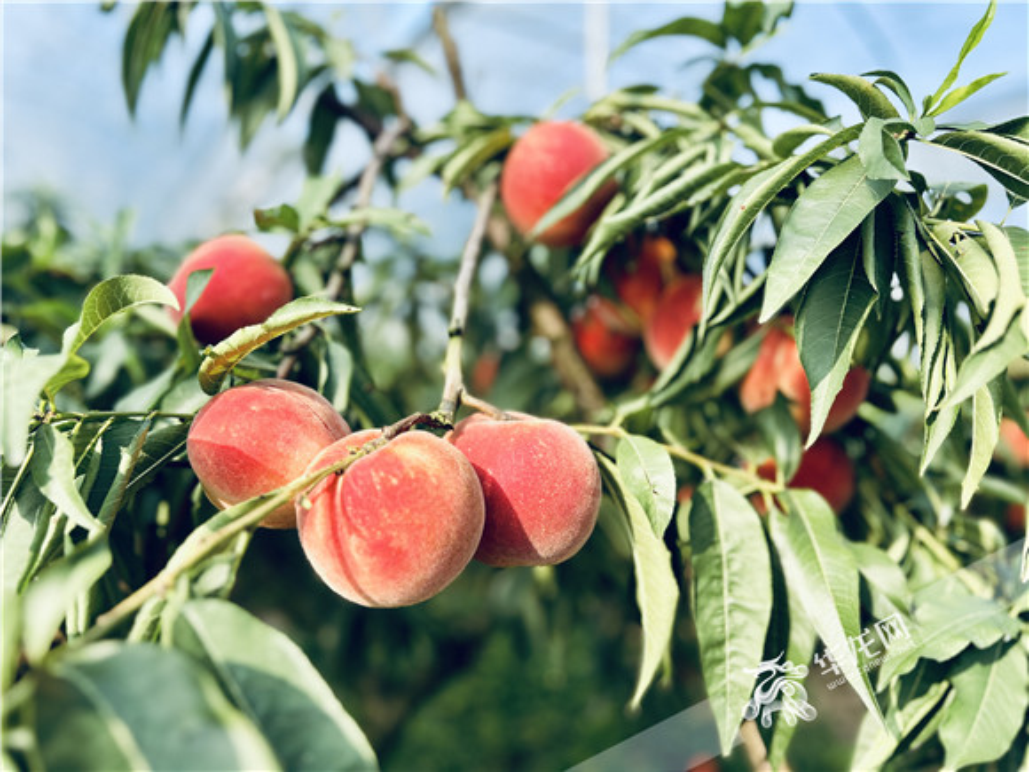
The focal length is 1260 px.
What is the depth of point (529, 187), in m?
0.716
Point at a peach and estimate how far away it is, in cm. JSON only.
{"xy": [392, 519], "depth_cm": 46.1}
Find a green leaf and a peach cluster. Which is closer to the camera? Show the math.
Green leaf: pixel (728, 598), depth ≈ 52.5 cm
Peach cluster: pixel (400, 490), depth ≈ 46.0 cm
Compare the depths: 46.0 < 52.5
Closer to the camera: peach cluster
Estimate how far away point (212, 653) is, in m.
0.390
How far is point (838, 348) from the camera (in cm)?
48.0
